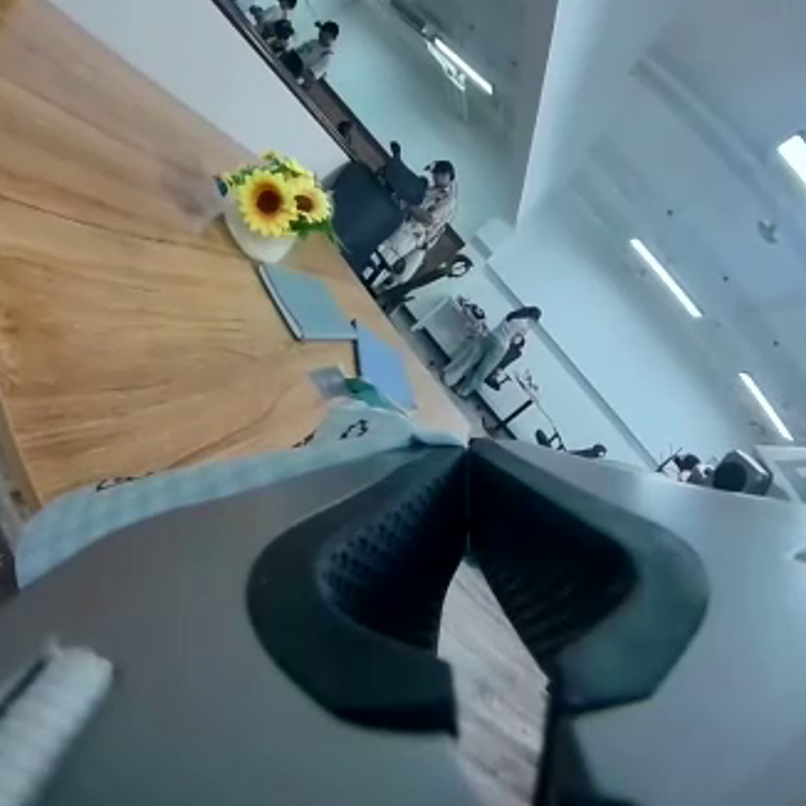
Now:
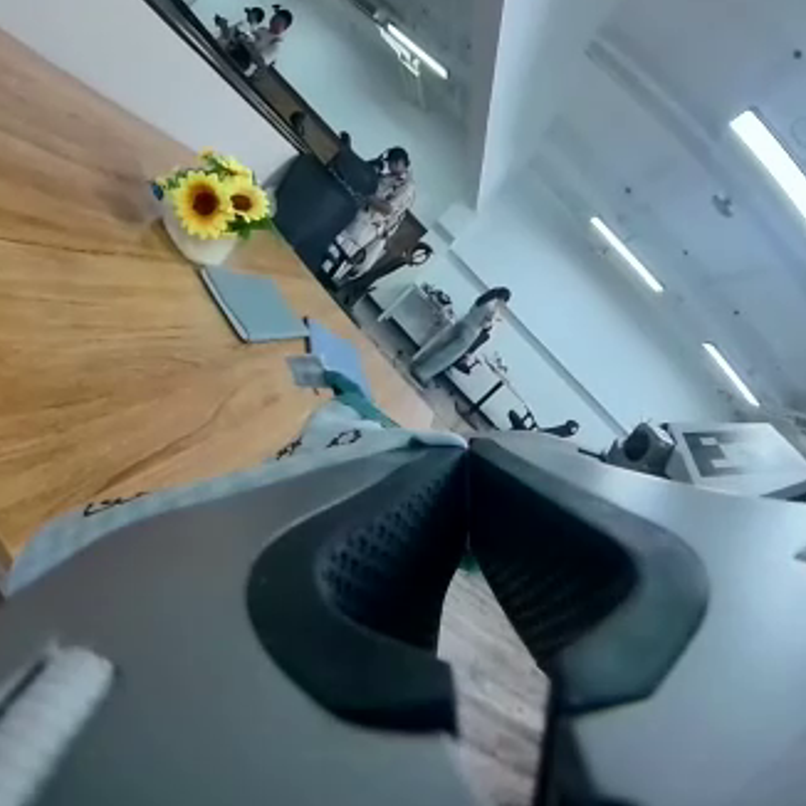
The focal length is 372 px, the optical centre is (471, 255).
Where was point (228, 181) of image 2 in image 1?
[292, 182]
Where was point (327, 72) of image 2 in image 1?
[372, 84]
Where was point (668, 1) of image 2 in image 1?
[716, 22]
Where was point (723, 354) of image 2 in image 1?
[758, 385]
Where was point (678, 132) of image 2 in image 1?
[723, 154]
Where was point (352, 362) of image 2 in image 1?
[396, 368]
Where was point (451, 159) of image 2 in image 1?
[492, 174]
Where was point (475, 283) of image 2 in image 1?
[510, 298]
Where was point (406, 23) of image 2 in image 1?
[453, 38]
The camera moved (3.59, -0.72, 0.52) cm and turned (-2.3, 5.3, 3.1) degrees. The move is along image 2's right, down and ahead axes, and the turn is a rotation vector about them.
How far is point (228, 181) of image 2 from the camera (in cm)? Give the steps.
Match in image 1: (292, 182)
Lens distortion: too large to triangulate
Estimated depth ≈ 52.7 cm
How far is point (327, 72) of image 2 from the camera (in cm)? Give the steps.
Match in image 1: (372, 84)
Lens distortion: too large to triangulate
Estimated depth ≈ 509.2 cm
